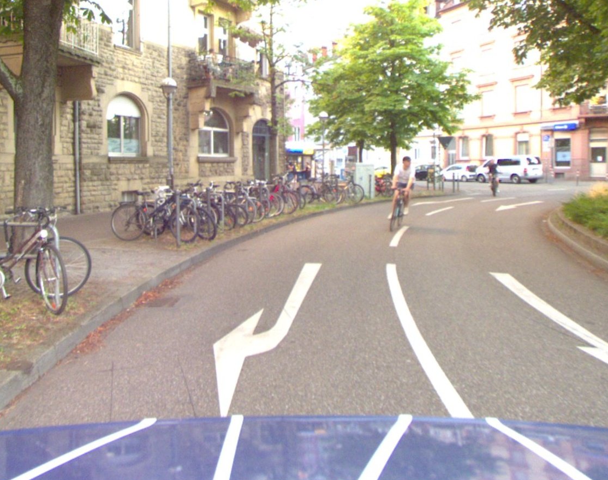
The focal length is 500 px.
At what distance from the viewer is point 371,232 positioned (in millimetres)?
12330

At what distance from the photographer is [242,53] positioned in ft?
65.7

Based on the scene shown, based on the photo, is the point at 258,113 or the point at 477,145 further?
the point at 477,145

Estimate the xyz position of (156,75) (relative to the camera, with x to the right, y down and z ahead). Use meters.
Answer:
(-5.10, -5.58, 15.86)

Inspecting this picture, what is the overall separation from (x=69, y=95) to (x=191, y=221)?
6.49 meters

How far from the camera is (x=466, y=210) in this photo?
17.6 m

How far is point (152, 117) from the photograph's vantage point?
1585cm

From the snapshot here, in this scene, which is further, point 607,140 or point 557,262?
point 607,140

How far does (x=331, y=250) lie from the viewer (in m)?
9.88

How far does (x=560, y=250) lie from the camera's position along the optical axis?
10.5 meters

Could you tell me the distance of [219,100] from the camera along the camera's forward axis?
1898 cm

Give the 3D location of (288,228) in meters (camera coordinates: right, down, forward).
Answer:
(-0.54, -0.31, 13.28)

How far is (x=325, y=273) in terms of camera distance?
7.95 m

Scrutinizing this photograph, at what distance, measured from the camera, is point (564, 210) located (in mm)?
12802

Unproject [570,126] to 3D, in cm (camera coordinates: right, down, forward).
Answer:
(1864, -831, 3781)

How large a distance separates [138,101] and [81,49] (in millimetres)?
3425

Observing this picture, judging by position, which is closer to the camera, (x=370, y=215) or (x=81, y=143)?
(x=81, y=143)

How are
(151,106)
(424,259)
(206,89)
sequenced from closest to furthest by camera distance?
(424,259) < (151,106) < (206,89)

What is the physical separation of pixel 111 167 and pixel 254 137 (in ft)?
39.1

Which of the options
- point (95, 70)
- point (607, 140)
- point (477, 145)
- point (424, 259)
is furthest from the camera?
point (477, 145)

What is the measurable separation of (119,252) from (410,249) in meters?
5.49

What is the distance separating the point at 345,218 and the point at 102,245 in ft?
26.2

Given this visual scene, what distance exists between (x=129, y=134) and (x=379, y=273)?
1132cm
